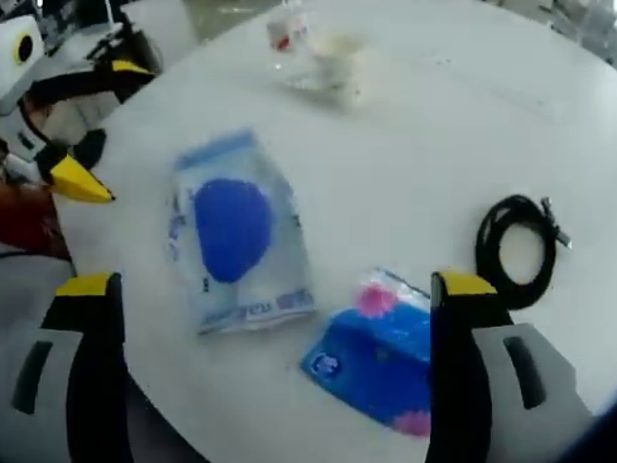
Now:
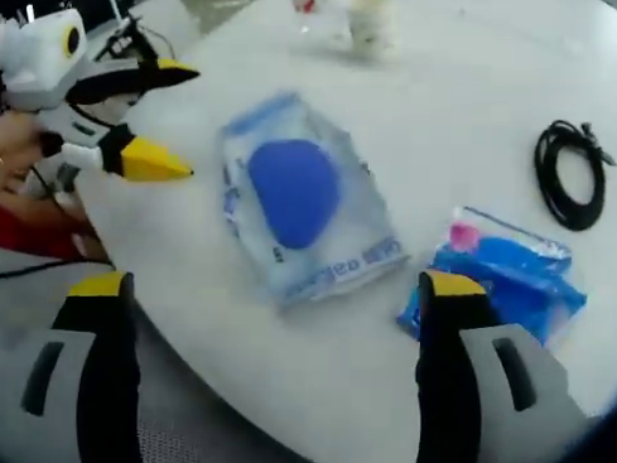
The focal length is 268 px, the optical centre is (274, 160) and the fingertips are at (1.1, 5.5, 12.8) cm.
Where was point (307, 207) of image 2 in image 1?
[237, 246]
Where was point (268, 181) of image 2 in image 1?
[208, 215]
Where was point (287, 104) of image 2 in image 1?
[241, 143]
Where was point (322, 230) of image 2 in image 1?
[247, 270]
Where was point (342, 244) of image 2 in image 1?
[262, 286]
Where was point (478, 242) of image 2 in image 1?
[390, 307]
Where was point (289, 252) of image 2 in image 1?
[215, 285]
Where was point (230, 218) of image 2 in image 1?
[172, 243]
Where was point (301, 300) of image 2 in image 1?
[214, 330]
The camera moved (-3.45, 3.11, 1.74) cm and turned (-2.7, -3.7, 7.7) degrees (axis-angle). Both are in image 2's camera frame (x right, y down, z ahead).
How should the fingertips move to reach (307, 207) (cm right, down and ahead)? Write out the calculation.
Match in image 1: (237, 246)
Lens distortion: small
Without the rotation = (237, 246) rotated by (2.7, 3.7, -7.7) degrees = (266, 235)
Parallax in x = 266 - 307 = -41 px
Pixels from centre = 266 - 274 = -8 px
Depth = (focal length · move right - pixels from centre · move ahead) / parallax = (268 · (-3.45) - (-8) · 1.74) / (-41) = (-924.6 - (-13.92)) / (-41) = -910.68 / (-41) = 22.2 cm
Right of the camera = (x - centre x) · depth / focal length = (307 - 274) · 22.2 / 268 = 2.7 cm
Down from the camera = (y - centre y) · depth / focal length = (207 - 160) · 22.2 / 268 = 3.9 cm
From the fingertips = (right, down, depth) - fingertips = (2.7, 3.9, 22.2) - (1.1, 5.5, 12.8) = (1.6, -1.6, 9.4) cm
Would the fingertips close on that exact spot? no
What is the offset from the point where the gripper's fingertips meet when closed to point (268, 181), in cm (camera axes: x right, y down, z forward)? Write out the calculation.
Match in image 1: (208, 215)
Lens distortion: small
Without the rotation = (208, 215) rotated by (2.7, 3.7, -7.7) degrees = (233, 208)
Parallax in x = 233 - 268 = -35 px
Pixels from centre = 233 - 274 = -41 px
Depth = (focal length · move right - pixels from centre · move ahead) / parallax = (268 · (-3.45) - (-41) · 1.74) / (-35) = (-924.6 - (-71.34)) / (-35) = -853.26 / (-35) = 24.4 cm
Right of the camera = (x - centre x) · depth / focal length = (268 - 274) · 24.4 / 268 = -0.5 cm
Down from the camera = (y - centre y) · depth / focal length = (181 - 160) · 24.4 / 268 = 1.9 cm
From the fingertips = (right, down, depth) - fingertips = (-0.5, 1.9, 24.4) - (1.1, 5.5, 12.8) = (-1.6, -3.6, 11.6) cm
Would the fingertips close on that exact spot? no
